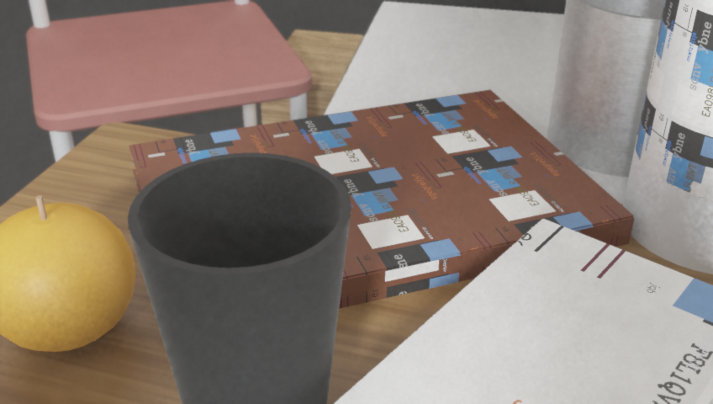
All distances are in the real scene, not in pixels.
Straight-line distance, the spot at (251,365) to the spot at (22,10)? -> I get 10 ft.
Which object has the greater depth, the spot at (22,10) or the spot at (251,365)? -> The spot at (22,10) is more distant.
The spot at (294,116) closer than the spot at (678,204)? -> no
